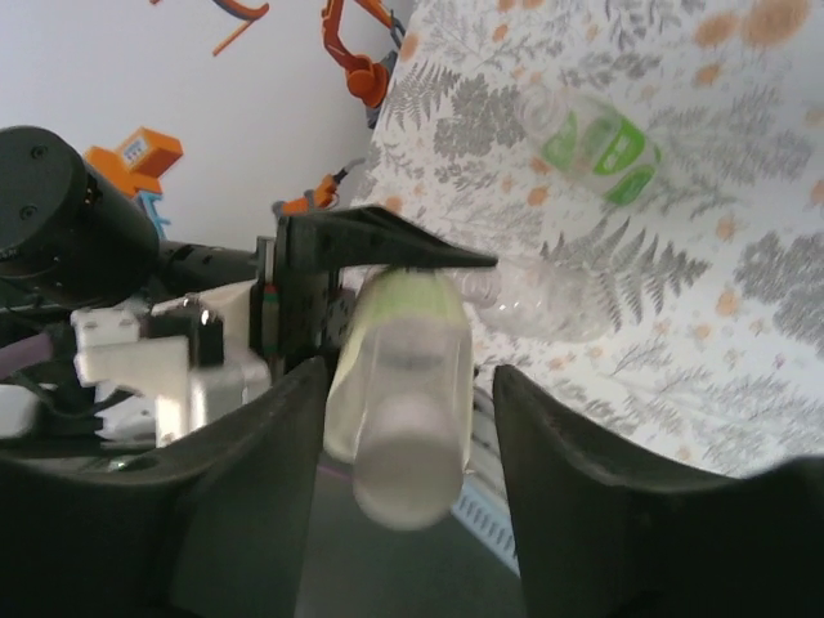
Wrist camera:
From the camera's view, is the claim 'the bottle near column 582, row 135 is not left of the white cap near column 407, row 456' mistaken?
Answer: No.
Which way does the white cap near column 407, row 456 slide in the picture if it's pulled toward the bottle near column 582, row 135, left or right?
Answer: Right.
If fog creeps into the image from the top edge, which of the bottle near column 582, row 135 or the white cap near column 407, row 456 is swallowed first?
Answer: The bottle.
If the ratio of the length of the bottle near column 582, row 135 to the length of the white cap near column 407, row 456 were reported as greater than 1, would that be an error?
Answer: No.
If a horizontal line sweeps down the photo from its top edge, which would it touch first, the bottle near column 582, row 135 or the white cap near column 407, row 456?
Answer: The bottle.
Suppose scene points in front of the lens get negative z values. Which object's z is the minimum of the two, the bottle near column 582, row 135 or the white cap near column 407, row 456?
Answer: The bottle.
